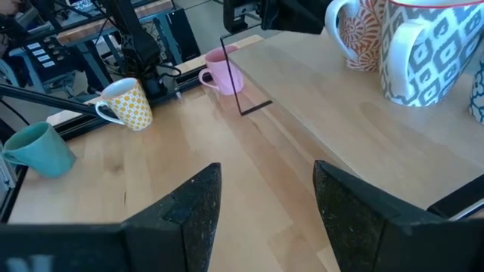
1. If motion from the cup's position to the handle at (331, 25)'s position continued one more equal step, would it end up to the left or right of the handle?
right
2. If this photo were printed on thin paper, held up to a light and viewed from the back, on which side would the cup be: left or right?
right
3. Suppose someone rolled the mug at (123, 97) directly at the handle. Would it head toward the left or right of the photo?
right
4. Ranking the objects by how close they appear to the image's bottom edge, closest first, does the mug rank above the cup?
no
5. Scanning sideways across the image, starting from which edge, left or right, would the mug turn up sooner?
left
